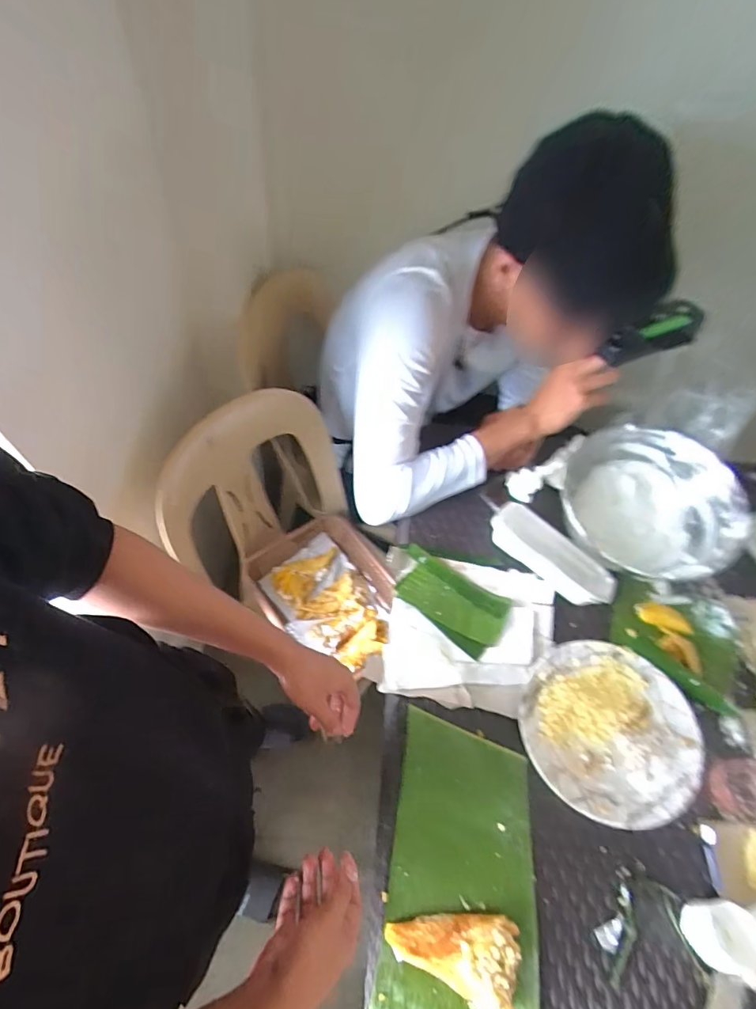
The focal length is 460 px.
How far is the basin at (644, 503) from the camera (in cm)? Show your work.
Endpoints: (560, 503), (748, 503)
Real size ≈ 27.6 cm
Apparent size = 748 − 560 = 188 px
Distance = focal length × real size / apparent size = 460 × 27.6 / 188 = 67.5 cm
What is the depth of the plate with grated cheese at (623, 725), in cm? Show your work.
Endpoints: (611, 643), (611, 828)
Real size ≈ 23.9 cm
Apparent size = 828 − 643 = 185 px
Distance = focal length × real size / apparent size = 460 × 23.9 / 185 = 59.4 cm
